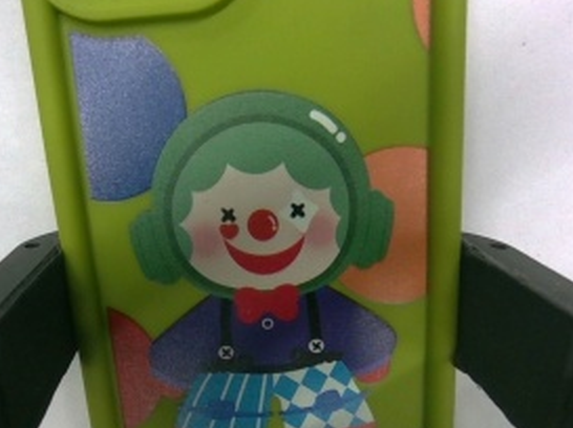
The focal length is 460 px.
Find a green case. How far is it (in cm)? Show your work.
Position in the image: (248, 91)
Edges: (59, 222), (458, 222)
Apparent span = 458 - 59 = 399 px
True span ~ 7.0 cm
Distance = focal length * true span / apparent span = 460 * 7.0 / 399 = 8.1 cm
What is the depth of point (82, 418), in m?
0.11
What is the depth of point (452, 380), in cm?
8.6
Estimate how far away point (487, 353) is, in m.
0.08
